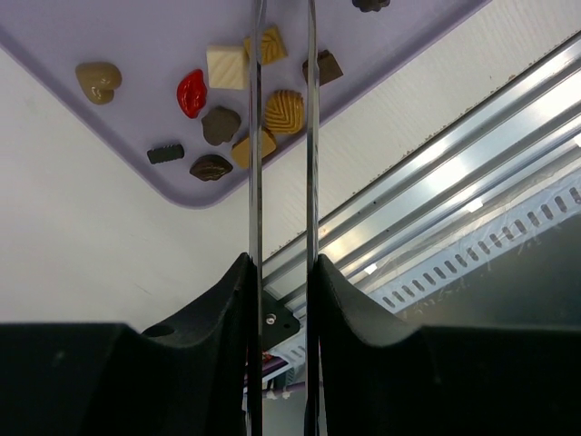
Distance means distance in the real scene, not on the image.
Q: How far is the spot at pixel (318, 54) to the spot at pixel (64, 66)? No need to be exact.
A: 17 centimeters
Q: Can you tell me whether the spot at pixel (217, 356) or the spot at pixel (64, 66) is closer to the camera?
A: The spot at pixel (217, 356)
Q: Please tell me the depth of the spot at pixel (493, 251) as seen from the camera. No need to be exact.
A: 31 centimeters
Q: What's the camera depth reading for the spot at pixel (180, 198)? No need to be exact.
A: 29 centimeters
